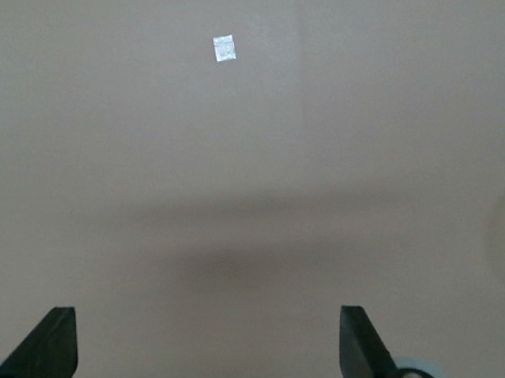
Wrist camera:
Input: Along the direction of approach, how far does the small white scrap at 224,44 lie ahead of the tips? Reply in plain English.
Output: Along the tool axis, the small white scrap at 224,44 sits beyond the tool tip by 398 millimetres.
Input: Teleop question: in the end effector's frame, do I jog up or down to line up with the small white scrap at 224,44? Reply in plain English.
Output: In the gripper frame, pointing straight at the small white scrap at 224,44 requires the gripper to move up.
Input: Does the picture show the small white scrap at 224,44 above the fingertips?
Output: Yes.
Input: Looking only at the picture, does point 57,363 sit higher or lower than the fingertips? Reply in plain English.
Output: Point 57,363 is lower in the picture.
